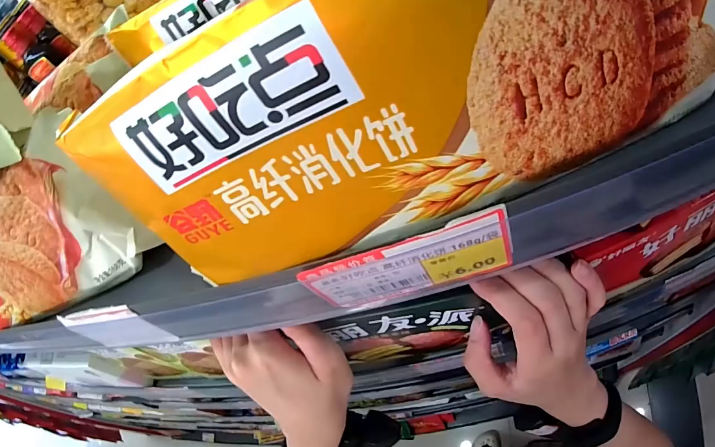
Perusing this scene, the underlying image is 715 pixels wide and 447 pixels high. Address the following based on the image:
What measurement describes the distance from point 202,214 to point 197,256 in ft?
0.087

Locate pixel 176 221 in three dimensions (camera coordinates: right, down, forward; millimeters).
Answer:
(-55, 0, 115)

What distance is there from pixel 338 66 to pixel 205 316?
0.132m

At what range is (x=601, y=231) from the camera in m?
0.130

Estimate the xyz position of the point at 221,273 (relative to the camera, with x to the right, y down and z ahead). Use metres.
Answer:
(-0.049, 0.018, 0.138)

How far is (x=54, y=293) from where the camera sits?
0.609 ft

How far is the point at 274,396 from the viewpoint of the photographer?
23.2 centimetres

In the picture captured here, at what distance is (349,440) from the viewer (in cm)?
29.6

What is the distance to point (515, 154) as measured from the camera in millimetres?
109

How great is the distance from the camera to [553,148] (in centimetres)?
10.9

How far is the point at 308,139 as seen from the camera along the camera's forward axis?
98 mm

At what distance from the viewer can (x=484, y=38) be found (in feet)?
0.268

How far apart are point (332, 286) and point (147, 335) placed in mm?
119

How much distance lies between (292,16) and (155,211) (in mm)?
73

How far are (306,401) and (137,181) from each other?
0.185 m

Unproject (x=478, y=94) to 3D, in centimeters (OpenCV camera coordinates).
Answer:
(3.1, -3.1, 9.3)

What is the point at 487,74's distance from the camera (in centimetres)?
8.9
